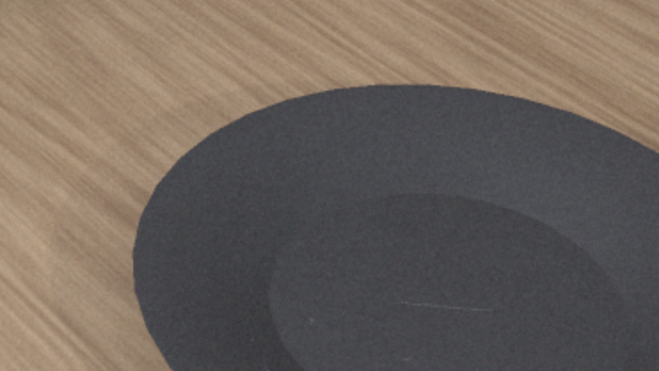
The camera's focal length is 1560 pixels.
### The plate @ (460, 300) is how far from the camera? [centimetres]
44.9 centimetres

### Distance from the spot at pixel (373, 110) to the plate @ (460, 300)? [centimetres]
8.0 centimetres

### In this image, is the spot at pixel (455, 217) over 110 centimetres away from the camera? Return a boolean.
false

